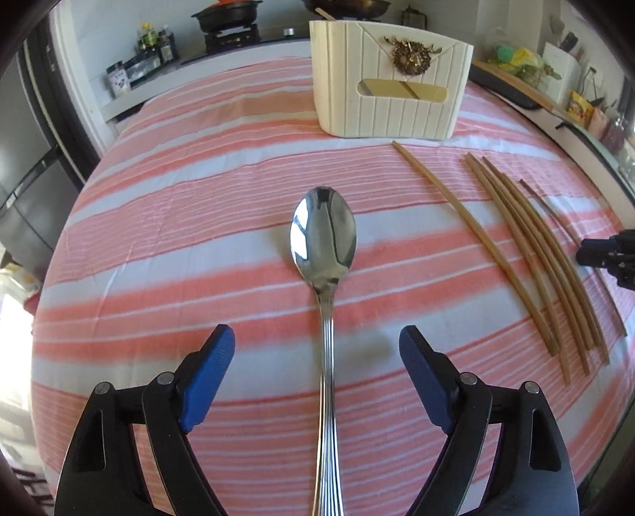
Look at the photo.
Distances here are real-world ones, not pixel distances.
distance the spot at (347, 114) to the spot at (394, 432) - 0.253 m.
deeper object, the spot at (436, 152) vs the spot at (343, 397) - The spot at (436, 152).
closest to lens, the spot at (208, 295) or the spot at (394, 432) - The spot at (394, 432).
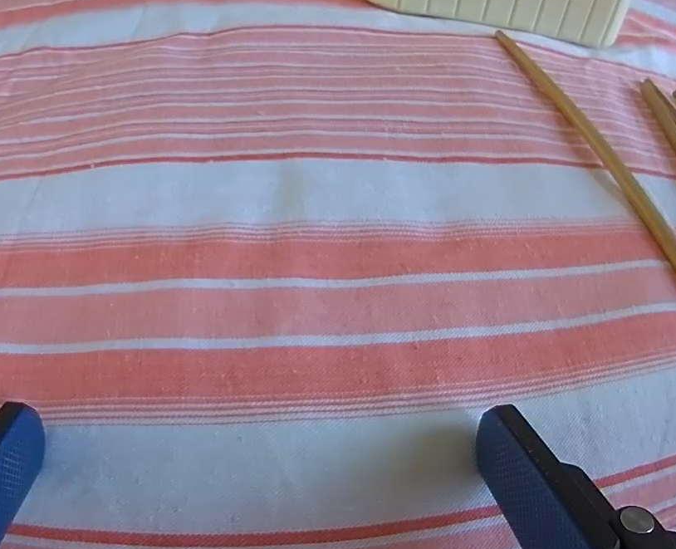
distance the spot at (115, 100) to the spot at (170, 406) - 0.116 m.
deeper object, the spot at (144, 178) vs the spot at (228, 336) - The spot at (144, 178).
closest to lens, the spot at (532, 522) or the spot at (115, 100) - The spot at (532, 522).
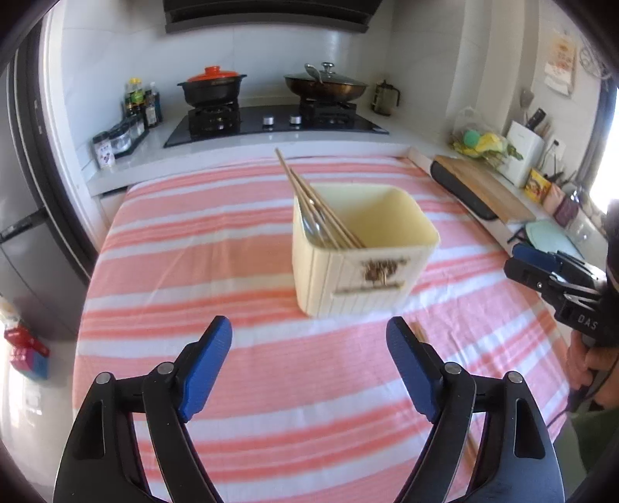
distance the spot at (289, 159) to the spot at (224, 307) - 0.467 m.
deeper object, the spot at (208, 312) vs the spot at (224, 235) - The spot at (224, 235).
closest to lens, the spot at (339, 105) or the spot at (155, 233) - The spot at (155, 233).
